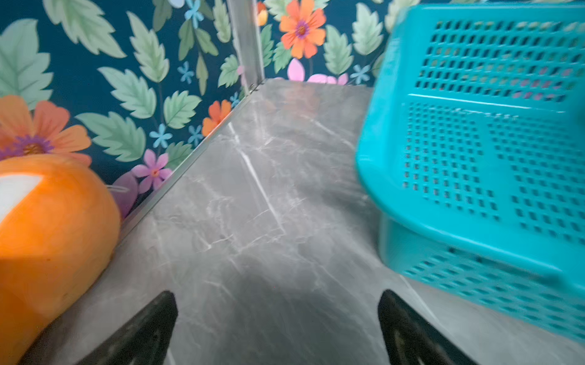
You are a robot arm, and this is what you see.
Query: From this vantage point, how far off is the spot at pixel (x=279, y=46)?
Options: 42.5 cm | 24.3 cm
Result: 42.5 cm
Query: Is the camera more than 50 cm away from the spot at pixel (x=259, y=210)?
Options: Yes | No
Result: No
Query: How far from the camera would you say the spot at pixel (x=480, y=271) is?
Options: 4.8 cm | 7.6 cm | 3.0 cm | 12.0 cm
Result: 12.0 cm
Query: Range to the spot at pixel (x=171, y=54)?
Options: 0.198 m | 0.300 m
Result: 0.300 m
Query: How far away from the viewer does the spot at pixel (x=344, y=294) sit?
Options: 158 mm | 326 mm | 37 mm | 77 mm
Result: 158 mm
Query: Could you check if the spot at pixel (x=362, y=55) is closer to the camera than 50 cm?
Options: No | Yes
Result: Yes
